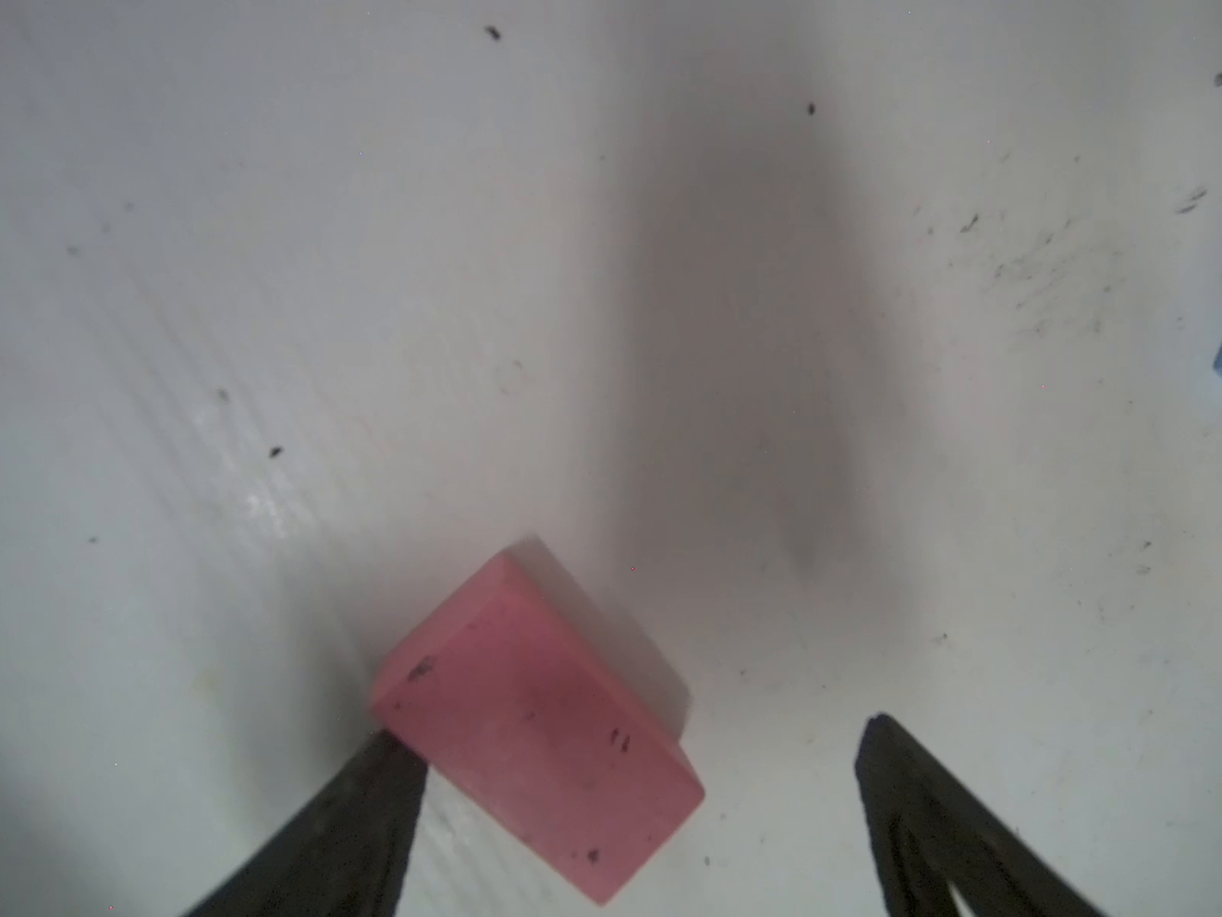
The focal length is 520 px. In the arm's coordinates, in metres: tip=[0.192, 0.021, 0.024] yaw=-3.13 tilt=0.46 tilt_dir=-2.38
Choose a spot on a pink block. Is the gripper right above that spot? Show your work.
Pink block: pixel (496, 692)
Where the gripper would land: (638, 739)
Offset right in the image ≈ -0.025 m
Offset up in the image ≈ 0.014 m
Image right, in the arm's axes = (cos(yaw), sin(yaw)) = (cos(-3.13), sin(-3.13)) = (-1.000, -0.012)
Image up, in the arm's axes = (-sin(yaw), cos(yaw)) = (0.012, -1.000)
Move = offset right * image right + offset up * image up = -0.025 * (-1.000, -0.012) + 0.014 * (0.012, -1.000) = (0.025, -0.014) m
New position = tip + move = (0.192, 0.021) + (0.025, -0.014) = (0.217, 0.007) m
Length of the move = sqrt(0.025^2 + (-0.014)^2) = 0.029 m
Lined up (within 0.02 m)? 0.029 >= 0.02, so no
